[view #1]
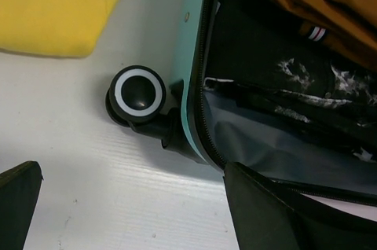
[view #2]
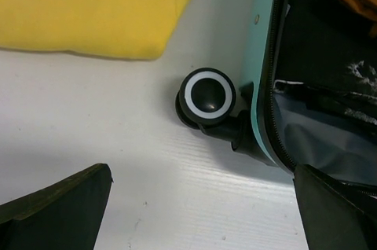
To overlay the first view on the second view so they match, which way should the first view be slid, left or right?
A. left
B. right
B
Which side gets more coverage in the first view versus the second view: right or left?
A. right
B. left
A
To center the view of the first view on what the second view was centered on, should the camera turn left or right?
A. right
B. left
B
